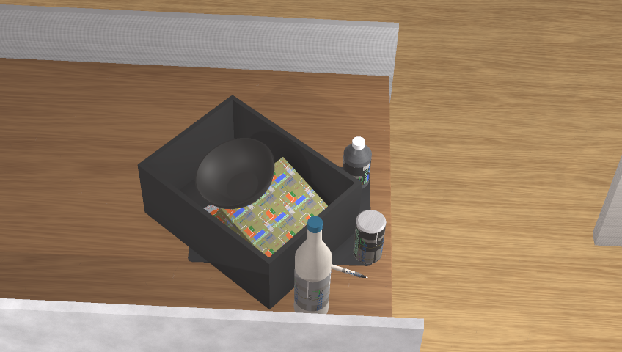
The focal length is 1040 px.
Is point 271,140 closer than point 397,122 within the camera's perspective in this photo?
Yes

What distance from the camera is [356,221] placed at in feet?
7.476

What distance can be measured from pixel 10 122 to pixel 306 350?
1.199 meters

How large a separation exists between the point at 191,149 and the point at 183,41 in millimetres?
397

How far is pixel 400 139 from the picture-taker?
3.512 m

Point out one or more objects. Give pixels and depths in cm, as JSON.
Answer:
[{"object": "box", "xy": [275, 211], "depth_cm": 233.5}]

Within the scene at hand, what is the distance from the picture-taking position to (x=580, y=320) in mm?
3059

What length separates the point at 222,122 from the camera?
246.4 centimetres

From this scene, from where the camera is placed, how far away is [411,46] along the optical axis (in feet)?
12.524

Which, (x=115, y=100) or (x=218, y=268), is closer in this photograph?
(x=218, y=268)

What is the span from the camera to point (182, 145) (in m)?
2.381

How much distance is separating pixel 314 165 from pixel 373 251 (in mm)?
239

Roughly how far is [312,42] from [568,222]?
3.729 ft

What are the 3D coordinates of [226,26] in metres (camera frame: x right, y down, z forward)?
(-0.216, -0.382, 2.645)

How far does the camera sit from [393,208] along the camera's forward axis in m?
3.316

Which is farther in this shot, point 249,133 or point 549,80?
point 549,80

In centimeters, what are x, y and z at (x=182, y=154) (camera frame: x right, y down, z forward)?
(-29.8, -5.0, 240.1)

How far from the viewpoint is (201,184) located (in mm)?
2303
